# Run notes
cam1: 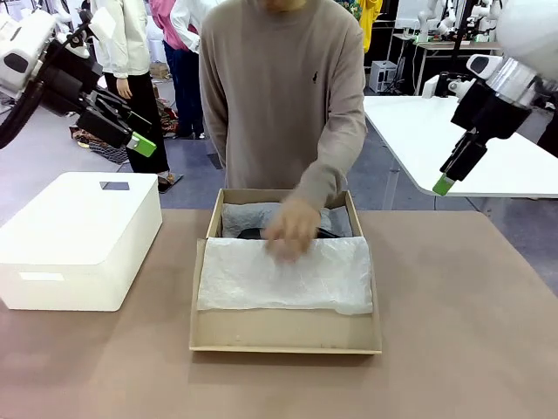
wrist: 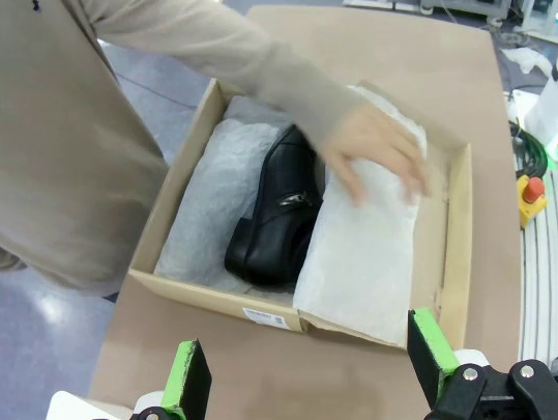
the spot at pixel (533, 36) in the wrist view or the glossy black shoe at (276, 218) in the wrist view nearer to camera The glossy black shoe at (276, 218) in the wrist view
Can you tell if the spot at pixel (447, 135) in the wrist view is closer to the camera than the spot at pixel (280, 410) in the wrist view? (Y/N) N
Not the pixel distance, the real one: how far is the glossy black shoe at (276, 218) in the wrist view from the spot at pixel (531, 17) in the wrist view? 2503 millimetres
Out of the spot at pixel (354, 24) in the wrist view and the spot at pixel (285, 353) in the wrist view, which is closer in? The spot at pixel (285, 353) in the wrist view
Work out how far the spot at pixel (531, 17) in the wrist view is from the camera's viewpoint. 1850 millimetres
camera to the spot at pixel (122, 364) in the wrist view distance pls 494 millimetres
